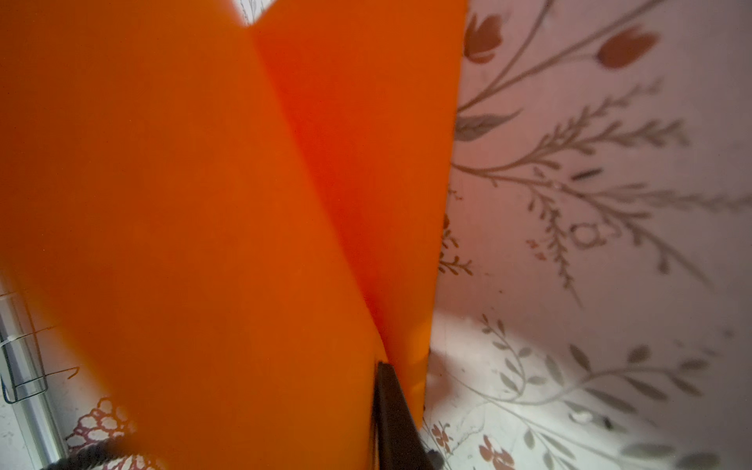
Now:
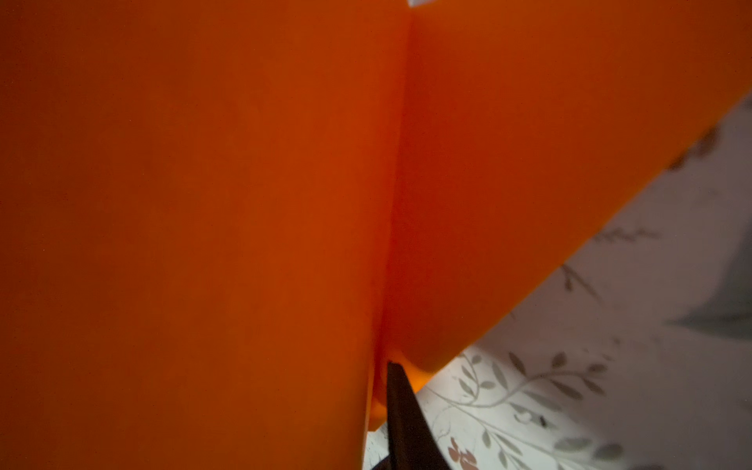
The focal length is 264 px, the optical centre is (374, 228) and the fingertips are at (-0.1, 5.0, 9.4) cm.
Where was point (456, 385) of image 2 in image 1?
[496, 379]
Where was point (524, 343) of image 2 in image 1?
[592, 335]
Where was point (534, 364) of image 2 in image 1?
[603, 359]
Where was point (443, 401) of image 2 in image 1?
[478, 396]
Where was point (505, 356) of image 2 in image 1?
[564, 349]
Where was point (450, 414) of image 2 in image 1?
[485, 411]
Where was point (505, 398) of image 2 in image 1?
[559, 395]
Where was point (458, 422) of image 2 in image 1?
[495, 419]
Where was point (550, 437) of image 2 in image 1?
[616, 441]
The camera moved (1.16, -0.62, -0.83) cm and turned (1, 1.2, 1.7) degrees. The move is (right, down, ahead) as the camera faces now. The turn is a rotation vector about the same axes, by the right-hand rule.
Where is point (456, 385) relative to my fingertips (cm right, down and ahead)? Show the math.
Same point in image 1: (496, 379)
Lens distortion: small
Without the rotation = (496, 379) rotated by (-1, -1.2, -1.7) degrees = (495, 380)
Shift in x = 495 − 456 = 39 px
Pixels from centre = 495 − 374 = 121 px
Depth = (focal length × move right − pixels from centre × move ahead) / shift = (264 × 1.16 − 121 × (-0.83)) / 39 = (306.24 − (-100.43)) / 39 = 406.67 / 39 = 10.4 cm
Right of the camera ≈ 3.2 cm
Down from the camera ≈ 5.8 cm
Offset = (right, down, depth) − fingertips = (3.2, 5.8, 10.4) − (-0.1, 5.0, 9.4) = (3.3, 0.8, 1.0) cm
Between the fingers? maybe
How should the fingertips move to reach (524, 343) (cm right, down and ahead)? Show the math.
Same point in image 1: (592, 335)
Lens distortion: small
Without the rotation = (592, 335) rotated by (-1, -1.2, -1.7) degrees = (587, 332)
Shift in x = 587 − 524 = 63 px
Pixels from centre = 587 − 374 = 213 px
Depth = (focal length × move right − pixels from centre × move ahead) / shift = (264 × 1.16 − 213 × (-0.83)) / 63 = (306.24 − (-176.79)) / 63 = 483.03 / 63 = 7.7 cm
Right of the camera ≈ 4.4 cm
Down from the camera ≈ 3.1 cm
Offset = (right, down, depth) − fingertips = (4.4, 3.1, 7.7) − (-0.1, 5.0, 9.4) = (4.5, -1.9, -1.7) cm
Between the fingers? no
